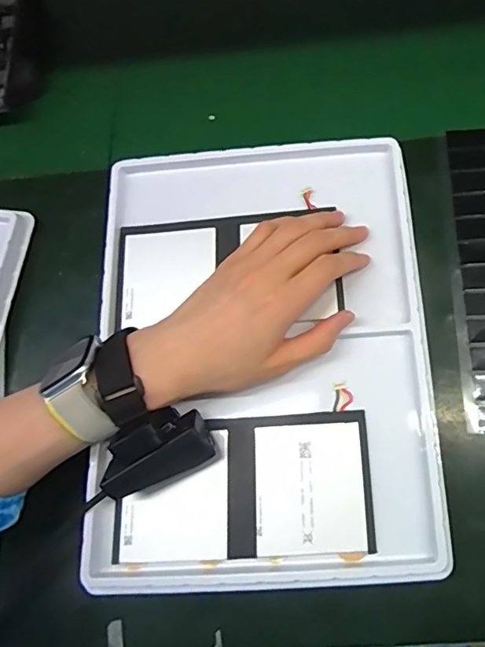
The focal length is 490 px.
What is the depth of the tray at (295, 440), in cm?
37.1
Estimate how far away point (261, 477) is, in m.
0.33
